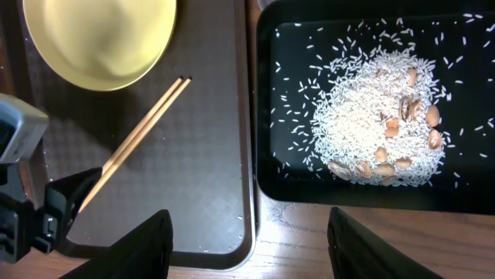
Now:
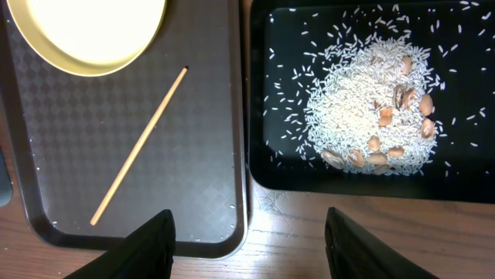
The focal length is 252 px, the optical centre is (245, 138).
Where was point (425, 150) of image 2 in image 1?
[433, 161]
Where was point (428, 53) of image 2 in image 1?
[433, 64]
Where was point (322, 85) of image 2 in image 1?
[328, 97]
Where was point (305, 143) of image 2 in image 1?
[311, 155]
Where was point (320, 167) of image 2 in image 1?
[327, 178]
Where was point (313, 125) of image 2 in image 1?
[320, 137]
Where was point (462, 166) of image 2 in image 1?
[472, 177]
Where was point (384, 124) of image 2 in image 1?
[391, 135]
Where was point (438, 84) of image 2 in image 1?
[444, 95]
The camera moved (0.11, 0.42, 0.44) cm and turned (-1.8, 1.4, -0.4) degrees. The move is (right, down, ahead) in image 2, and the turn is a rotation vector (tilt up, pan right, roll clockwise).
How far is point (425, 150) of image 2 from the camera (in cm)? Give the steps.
Same point in image 1: (433, 161)
Lens distortion: small
With the camera's turn undone = (433, 161) rotated by (1.8, -1.4, 0.4) degrees = (423, 154)
Shift in y = 154 − 150 = 4 px, too small to triangulate
Depth ≈ 25.2 cm
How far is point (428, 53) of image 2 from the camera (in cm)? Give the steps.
Same point in image 1: (433, 64)
Lens distortion: small
With the camera's turn undone = (433, 64) rotated by (1.8, -1.4, 0.4) degrees = (426, 58)
Shift in y = 58 − 53 = 5 px, too small to triangulate
Depth ≈ 23.5 cm
